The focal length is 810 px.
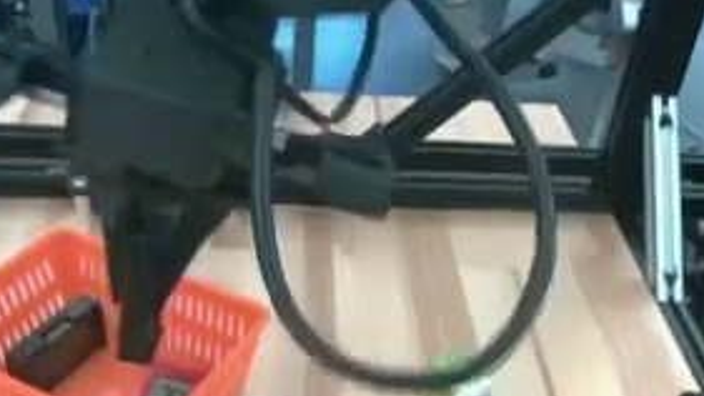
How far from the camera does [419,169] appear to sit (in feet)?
2.209

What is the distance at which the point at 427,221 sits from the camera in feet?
2.094

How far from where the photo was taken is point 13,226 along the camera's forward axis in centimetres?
59.9

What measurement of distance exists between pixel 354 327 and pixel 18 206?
273 mm

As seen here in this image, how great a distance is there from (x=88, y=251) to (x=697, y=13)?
0.441 meters

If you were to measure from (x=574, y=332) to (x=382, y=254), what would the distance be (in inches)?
5.97

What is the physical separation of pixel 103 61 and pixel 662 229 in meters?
0.447

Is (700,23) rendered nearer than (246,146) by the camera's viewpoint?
No

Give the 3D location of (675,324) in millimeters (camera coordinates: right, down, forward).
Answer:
(229, 89, 552)

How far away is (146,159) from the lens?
28.2 cm

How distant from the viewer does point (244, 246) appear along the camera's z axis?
59.7 cm

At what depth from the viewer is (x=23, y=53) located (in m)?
0.327

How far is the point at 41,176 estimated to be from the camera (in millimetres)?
626

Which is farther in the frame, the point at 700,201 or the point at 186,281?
the point at 700,201

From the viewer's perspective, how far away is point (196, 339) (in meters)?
0.480

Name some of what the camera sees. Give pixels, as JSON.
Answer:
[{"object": "orange bin", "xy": [38, 377]}]

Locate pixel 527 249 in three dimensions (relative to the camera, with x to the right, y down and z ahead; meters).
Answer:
(0.135, 0.040, 0.617)

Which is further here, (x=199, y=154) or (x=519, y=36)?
(x=519, y=36)
